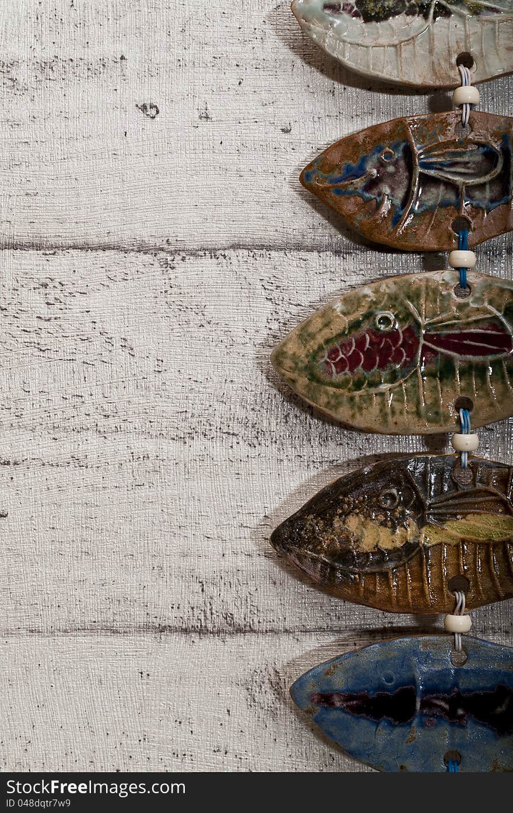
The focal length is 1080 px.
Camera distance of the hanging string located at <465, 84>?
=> 40.8 cm
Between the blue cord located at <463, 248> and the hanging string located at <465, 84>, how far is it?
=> 6.2 cm
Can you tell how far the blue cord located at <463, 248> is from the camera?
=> 41.0 cm
